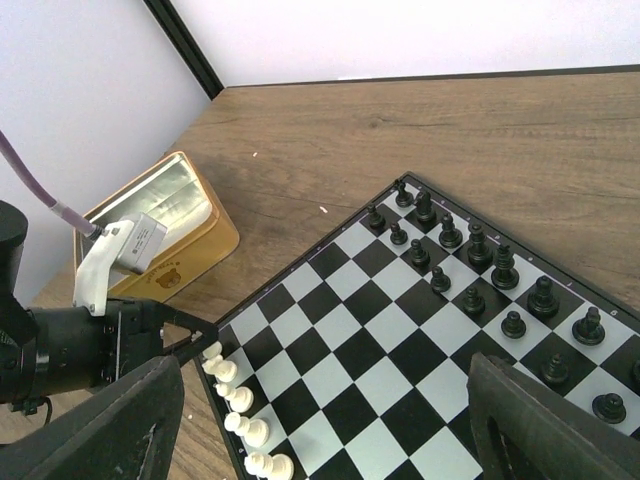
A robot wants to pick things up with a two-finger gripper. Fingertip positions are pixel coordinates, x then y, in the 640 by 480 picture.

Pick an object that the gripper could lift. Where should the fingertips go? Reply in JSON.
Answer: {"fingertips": [[384, 236], [411, 237]]}

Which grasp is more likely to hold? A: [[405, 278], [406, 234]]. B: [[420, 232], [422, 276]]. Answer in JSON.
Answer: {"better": "B", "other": "slips"}

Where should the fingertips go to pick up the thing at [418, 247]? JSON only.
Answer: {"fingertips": [[417, 234], [421, 274]]}

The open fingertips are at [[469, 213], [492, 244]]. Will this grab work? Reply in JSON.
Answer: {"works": false, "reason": "misses"}

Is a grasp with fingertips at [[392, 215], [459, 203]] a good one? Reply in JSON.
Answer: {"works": true}

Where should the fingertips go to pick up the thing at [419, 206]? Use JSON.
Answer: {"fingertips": [[395, 216], [455, 202]]}

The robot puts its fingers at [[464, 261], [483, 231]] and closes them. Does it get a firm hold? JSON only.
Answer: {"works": true}

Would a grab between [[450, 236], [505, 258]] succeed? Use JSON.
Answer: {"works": false, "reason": "blocked"}

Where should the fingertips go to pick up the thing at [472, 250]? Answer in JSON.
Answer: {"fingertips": [[468, 263], [486, 231]]}

